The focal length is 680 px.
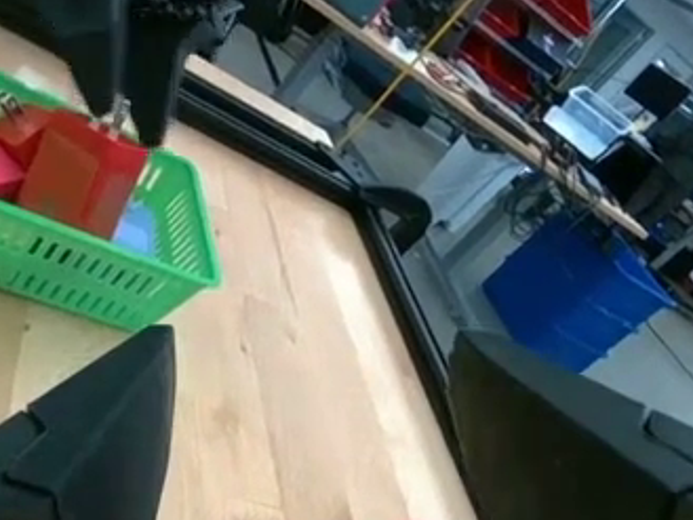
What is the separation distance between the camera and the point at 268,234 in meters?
0.539

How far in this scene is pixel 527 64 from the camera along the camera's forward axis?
180.23 inches

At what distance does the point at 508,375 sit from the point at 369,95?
2.821 metres

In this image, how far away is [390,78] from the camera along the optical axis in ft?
8.871

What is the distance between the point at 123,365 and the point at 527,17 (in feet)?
17.016

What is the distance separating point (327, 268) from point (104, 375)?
0.483 metres

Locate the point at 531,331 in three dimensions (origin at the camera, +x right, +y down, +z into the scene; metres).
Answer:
(0.827, 0.323, 3.289)

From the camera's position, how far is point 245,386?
0.384 metres

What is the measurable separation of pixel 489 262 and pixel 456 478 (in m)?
3.163

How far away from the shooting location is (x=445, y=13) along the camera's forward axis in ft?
8.985

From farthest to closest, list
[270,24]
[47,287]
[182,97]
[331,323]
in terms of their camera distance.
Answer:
[270,24] → [182,97] → [331,323] → [47,287]

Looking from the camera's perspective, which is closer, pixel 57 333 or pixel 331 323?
pixel 57 333

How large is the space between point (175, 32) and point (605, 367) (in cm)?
374.4

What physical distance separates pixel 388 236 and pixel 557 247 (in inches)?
110.08

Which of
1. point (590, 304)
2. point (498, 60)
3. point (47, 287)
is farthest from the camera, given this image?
point (498, 60)

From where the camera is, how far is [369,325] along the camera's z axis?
54.3 centimetres

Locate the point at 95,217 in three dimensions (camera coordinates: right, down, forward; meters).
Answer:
(-0.121, -0.020, 0.314)

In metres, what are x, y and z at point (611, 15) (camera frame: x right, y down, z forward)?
(1.887, -1.775, 5.179)

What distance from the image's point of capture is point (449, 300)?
3145 mm

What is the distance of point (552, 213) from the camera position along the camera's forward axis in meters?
3.352

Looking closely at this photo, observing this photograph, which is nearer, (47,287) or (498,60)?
(47,287)

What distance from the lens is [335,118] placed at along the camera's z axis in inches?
133.66
